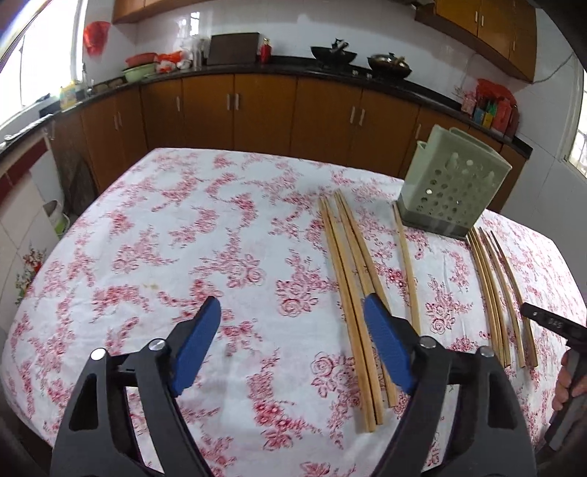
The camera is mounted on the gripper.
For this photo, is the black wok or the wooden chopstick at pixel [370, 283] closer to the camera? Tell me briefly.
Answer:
Closer: the wooden chopstick
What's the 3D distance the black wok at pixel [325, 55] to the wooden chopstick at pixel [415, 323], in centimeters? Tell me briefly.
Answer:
~150.6cm
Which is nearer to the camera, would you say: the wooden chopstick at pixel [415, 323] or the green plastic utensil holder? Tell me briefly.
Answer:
The wooden chopstick is nearer the lens.
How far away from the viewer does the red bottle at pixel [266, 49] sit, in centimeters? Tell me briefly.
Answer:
I'd estimate 125.3cm.
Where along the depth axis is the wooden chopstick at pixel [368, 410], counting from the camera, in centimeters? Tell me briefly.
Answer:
The camera is 12.0cm from the wooden chopstick at pixel [368, 410].
